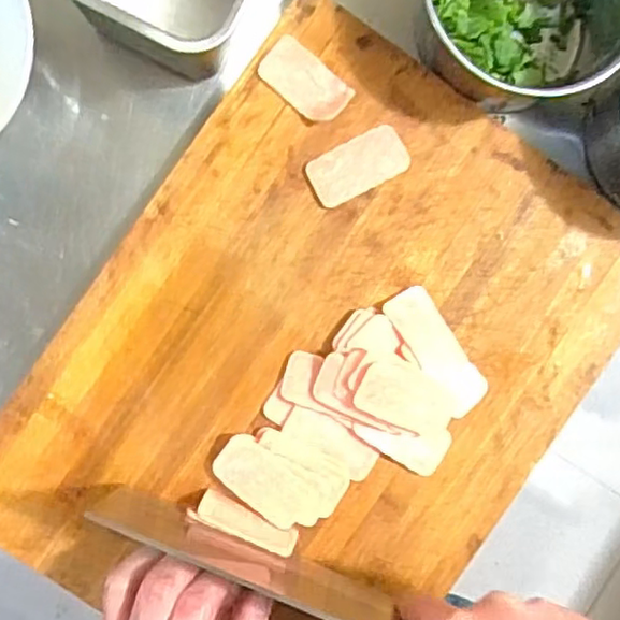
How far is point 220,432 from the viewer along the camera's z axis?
45.0 centimetres

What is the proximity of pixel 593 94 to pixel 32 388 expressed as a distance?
0.410m

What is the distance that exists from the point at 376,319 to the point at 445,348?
0.047 metres

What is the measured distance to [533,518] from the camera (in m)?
1.352

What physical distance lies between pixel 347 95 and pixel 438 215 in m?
0.095

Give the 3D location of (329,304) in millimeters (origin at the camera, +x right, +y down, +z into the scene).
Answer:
(12, -3, 451)

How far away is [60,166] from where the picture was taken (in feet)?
1.522

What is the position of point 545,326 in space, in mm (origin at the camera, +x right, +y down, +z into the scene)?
(153, 10, 458)

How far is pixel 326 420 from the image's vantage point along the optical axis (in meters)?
0.449

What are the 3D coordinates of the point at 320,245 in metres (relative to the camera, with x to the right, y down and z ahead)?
(0.007, -0.041, 0.447)

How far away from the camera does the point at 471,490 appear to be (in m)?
0.457

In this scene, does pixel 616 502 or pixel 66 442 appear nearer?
pixel 66 442

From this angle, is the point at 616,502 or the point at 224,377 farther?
the point at 616,502

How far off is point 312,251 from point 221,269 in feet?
0.191

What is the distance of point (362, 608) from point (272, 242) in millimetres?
240

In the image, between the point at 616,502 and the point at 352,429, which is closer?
the point at 352,429

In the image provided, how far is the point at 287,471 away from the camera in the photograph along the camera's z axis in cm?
43.7

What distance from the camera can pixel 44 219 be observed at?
0.463m

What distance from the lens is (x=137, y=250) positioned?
44.5 centimetres

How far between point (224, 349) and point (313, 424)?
74 millimetres

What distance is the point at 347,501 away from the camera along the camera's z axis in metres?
0.454
